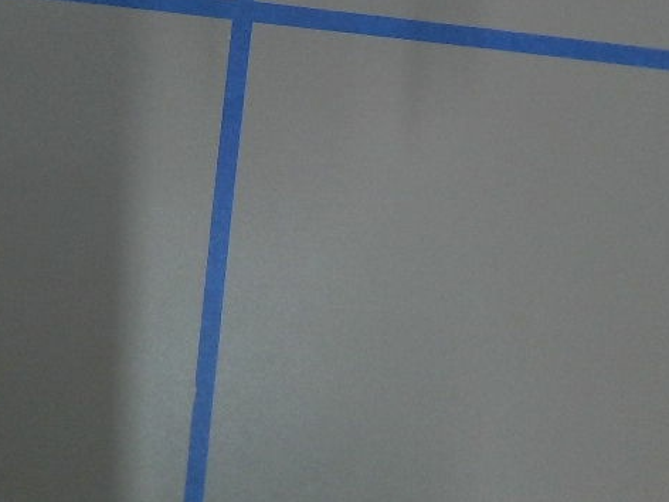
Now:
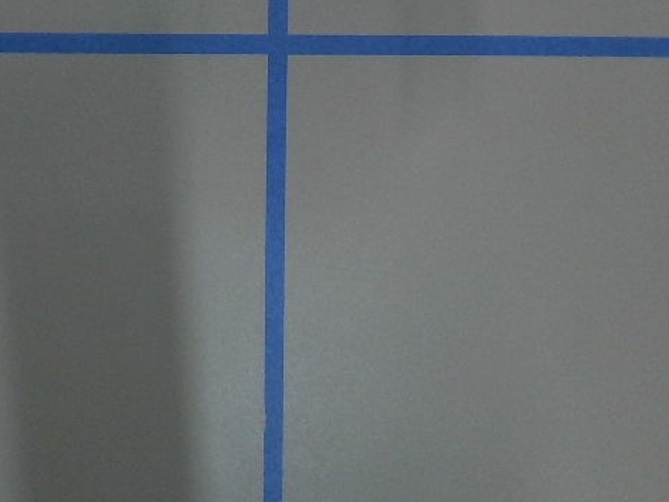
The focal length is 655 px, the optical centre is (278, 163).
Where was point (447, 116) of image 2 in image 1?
[407, 102]
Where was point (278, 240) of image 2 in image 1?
[225, 211]
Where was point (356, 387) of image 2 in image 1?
[290, 367]
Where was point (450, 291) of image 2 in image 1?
[393, 278]
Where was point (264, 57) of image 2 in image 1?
[228, 22]
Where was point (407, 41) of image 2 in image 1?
[375, 22]
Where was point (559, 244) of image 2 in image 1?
[504, 240]
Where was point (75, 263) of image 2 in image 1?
[12, 216]
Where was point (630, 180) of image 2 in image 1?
[579, 184]
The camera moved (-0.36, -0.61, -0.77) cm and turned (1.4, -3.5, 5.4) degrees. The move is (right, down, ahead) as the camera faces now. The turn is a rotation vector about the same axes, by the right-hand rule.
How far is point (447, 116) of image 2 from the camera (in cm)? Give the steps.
Same point in image 1: (407, 102)
Lens distortion: small
Without the rotation = (407, 102) rotated by (-1.4, 3.5, -5.4) degrees = (443, 103)
Disparity in y = 103 - 116 = -13 px
Pixels from centre = 103 - 163 = -60 px
Depth = (focal length * move down - pixels from centre * move ahead) / disparity = (655 * (-0.61) - (-60) * (-0.77)) / (-13) = (-399.55 - 46.2) / (-13) = -445.75 / (-13) = 34.3 cm
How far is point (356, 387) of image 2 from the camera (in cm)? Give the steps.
Same point in image 1: (290, 367)
Lens distortion: small
Without the rotation = (290, 367) rotated by (-1.4, 3.5, -5.4) degrees = (350, 382)
Disparity in x = 350 - 356 = -6 px, too small to triangulate
Depth ~ 34.4 cm
